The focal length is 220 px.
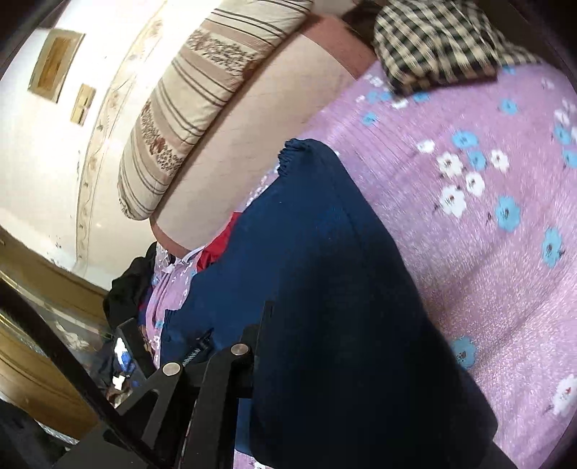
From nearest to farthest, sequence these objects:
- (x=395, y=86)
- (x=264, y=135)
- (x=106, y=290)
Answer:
1. (x=395, y=86)
2. (x=264, y=135)
3. (x=106, y=290)

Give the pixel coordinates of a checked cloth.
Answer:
[433, 43]

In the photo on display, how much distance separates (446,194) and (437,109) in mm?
115

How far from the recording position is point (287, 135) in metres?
0.451

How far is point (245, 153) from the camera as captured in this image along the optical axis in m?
0.477

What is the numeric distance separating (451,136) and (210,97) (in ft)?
1.498

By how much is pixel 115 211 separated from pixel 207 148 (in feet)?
2.375

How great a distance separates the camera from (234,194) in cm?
54.3

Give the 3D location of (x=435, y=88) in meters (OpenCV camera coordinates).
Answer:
(0.184, -0.196, 0.169)

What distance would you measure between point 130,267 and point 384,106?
1.062 metres

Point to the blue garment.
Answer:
[325,253]

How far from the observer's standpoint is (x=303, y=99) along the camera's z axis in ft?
1.311

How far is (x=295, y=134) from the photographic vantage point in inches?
17.68

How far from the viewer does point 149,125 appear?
0.468 m

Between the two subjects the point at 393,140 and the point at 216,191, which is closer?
the point at 393,140

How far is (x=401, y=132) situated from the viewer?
0.196 m

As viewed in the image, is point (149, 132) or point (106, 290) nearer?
point (149, 132)

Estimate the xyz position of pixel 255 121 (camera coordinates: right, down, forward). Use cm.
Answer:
(-6.4, -28.2, 43.2)

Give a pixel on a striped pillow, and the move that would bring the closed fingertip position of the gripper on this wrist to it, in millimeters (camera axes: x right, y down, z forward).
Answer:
(198, 108), offset (-193, -348, 267)

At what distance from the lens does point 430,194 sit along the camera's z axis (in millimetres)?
152
